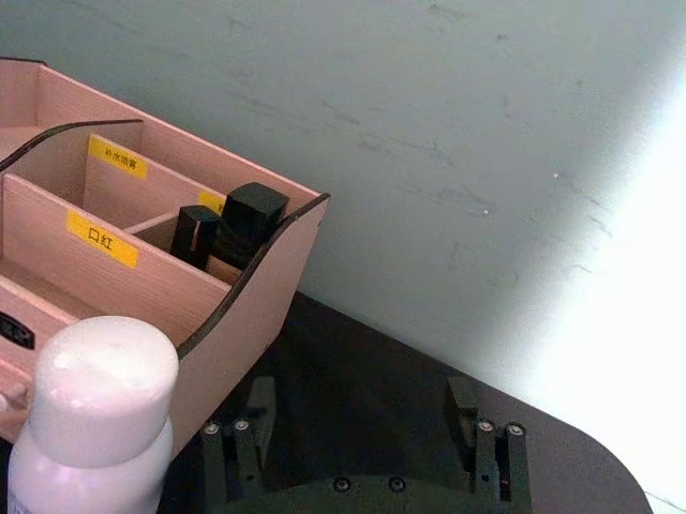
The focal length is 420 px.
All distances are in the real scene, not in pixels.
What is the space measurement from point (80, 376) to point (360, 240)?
33.4 centimetres

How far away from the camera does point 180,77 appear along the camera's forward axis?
0.417 meters

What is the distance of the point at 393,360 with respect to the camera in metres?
0.400

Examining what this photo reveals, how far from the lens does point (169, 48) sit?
0.409m

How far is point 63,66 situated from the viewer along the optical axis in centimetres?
44.9

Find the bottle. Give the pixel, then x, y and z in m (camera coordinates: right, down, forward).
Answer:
(102, 397), at (-0.059, 0.035, 0.103)

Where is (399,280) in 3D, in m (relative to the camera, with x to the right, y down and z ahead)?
(0.060, 0.023, 0.428)

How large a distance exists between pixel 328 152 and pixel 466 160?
0.127 meters

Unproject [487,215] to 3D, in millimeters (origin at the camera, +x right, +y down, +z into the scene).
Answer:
(133, -38, 382)

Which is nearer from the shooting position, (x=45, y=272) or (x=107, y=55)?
(x=45, y=272)

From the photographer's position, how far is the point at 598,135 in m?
0.336

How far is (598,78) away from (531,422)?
0.302m

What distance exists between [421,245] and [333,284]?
103mm

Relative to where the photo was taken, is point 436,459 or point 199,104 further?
point 199,104

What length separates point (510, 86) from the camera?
341mm

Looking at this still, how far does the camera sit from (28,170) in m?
0.261

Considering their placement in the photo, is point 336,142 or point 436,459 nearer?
point 436,459

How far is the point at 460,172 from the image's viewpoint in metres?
0.375
